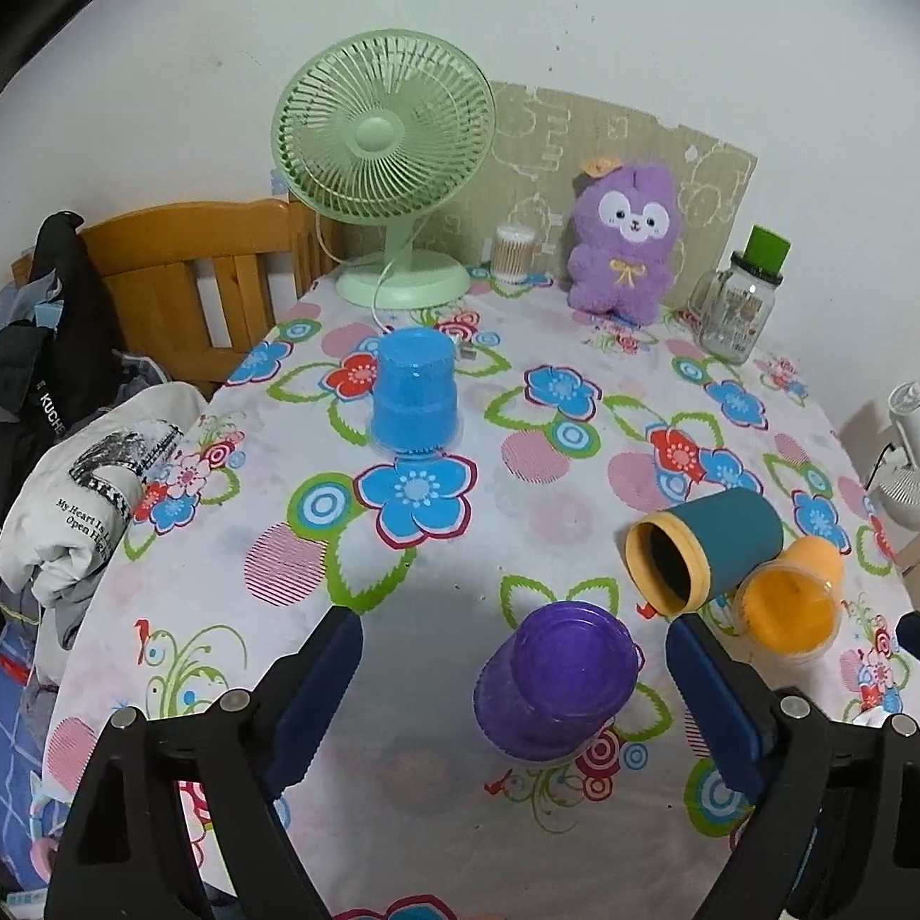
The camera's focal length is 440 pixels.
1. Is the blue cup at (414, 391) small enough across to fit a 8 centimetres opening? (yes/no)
Yes
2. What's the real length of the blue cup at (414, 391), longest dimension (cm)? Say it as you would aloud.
Nine centimetres
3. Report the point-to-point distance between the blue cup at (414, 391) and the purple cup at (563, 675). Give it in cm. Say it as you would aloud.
Twenty centimetres
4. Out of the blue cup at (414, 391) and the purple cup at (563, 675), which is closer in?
The purple cup
